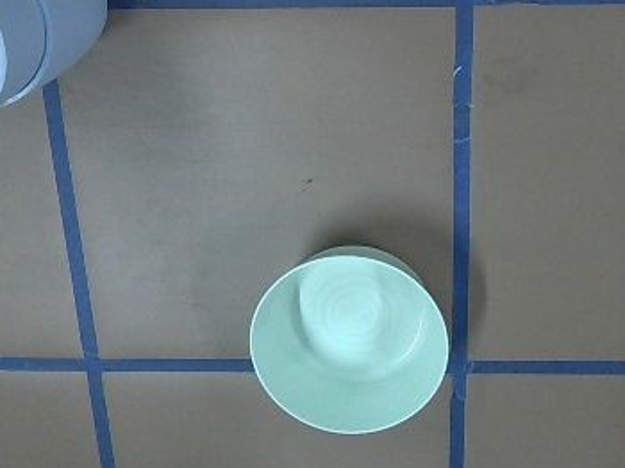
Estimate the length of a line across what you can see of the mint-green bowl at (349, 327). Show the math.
Actual size: about 11.3 cm
Edges: (298, 267), (398, 422)
Apparent size = sqrt((398 - 298)^2 + (422 - 267)^2) = 184 px
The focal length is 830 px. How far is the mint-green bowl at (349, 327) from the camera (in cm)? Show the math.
Distance = focal length * actual size / apparent size = 830 * 11.3 / 184 = 51.0 cm
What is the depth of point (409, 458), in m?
0.57
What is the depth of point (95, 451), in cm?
57.6
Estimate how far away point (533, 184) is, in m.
0.50
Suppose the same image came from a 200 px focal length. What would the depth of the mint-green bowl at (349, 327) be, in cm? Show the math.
Distance = focal length * actual size / apparent size = 200 * 11.3 / 184 = 12.3 cm
